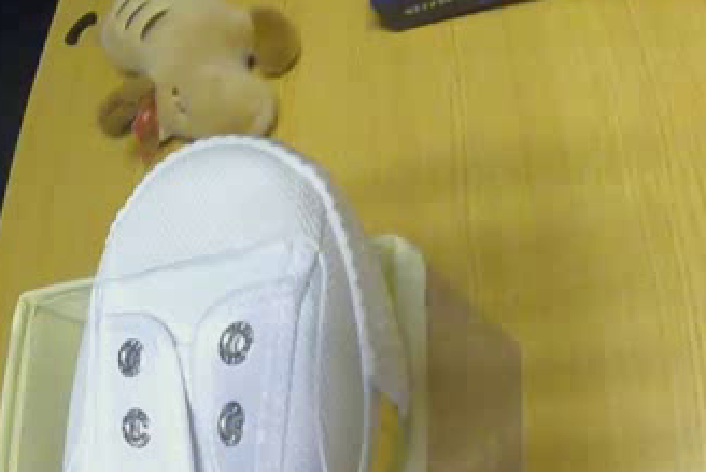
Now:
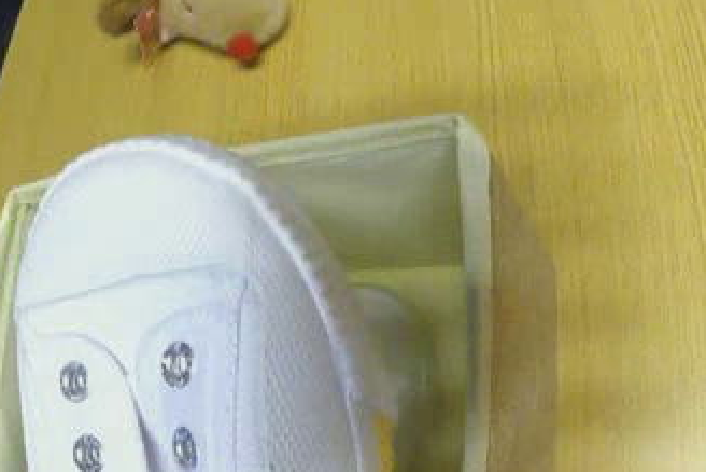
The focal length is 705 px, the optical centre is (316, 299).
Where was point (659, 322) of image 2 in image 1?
[622, 396]
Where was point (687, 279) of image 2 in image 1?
[648, 355]
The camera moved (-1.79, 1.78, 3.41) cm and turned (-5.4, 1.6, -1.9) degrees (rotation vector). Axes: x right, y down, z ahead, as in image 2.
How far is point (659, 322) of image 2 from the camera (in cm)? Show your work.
Match in image 1: (622, 396)
Lens distortion: too large to triangulate
Depth by eye ≈ 31.3 cm
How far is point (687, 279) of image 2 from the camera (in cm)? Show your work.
Match in image 1: (648, 355)
Lens distortion: too large to triangulate
Depth by eye ≈ 31.1 cm
